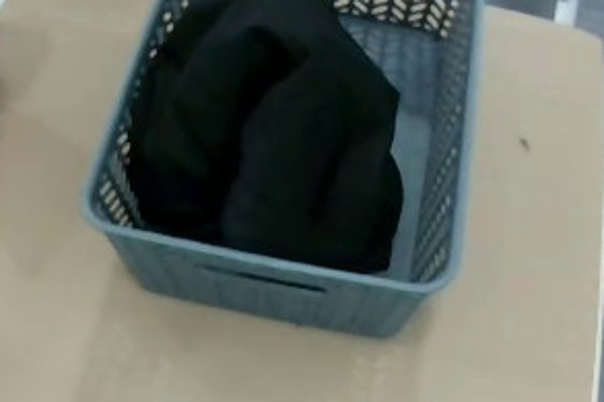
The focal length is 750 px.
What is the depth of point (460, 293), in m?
0.541
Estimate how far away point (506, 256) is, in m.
0.551
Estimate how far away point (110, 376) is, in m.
0.518
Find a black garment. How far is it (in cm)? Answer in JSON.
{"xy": [266, 139], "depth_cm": 41.8}
